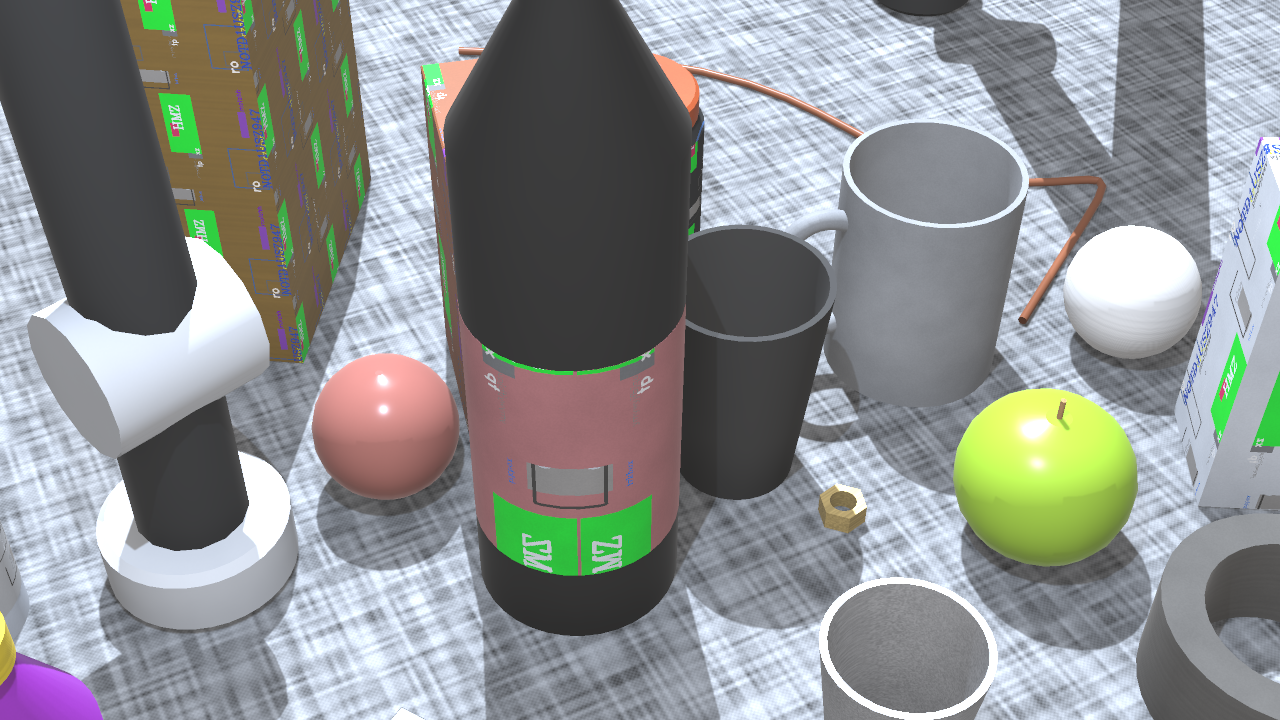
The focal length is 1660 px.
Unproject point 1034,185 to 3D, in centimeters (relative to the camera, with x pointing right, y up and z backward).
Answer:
(22.6, 10.0, -95.0)

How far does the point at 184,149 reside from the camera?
0.751 meters

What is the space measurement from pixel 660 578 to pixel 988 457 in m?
0.150

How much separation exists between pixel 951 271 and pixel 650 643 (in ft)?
0.717

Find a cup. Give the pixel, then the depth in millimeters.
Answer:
[749, 375], 703 millimeters

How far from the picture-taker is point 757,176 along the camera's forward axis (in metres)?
0.957

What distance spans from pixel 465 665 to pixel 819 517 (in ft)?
0.583

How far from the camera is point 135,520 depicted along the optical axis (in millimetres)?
701

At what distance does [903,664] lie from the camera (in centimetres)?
65.4

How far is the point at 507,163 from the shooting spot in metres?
0.555

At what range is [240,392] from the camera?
2.691 feet

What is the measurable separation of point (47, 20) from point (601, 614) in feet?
1.067

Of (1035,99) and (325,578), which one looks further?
(1035,99)

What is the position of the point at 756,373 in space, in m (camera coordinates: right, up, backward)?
(0.049, -0.006, -0.703)

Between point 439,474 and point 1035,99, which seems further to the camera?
point 1035,99

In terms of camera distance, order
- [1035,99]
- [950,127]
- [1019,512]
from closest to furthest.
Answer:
[1019,512] → [950,127] → [1035,99]

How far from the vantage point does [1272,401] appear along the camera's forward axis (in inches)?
28.41

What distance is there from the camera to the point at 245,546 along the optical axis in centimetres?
70.0
